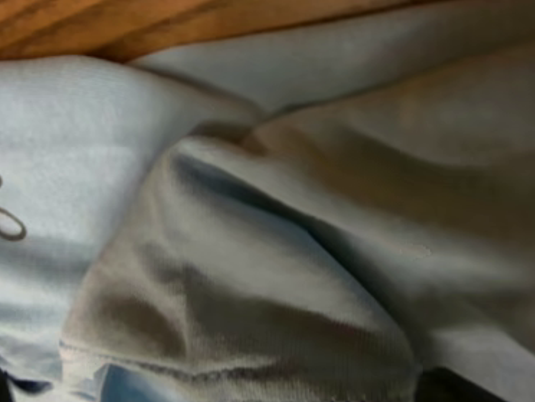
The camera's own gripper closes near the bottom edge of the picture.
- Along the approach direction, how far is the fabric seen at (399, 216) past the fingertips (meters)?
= 0.017
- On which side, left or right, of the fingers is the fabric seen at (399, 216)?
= right
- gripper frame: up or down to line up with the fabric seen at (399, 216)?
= up
